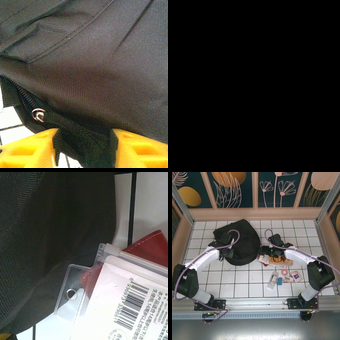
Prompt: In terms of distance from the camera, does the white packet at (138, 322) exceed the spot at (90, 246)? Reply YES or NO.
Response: NO

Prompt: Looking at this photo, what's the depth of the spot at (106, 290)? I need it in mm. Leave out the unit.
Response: 156

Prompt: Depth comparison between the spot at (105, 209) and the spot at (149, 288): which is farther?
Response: spot at (105, 209)

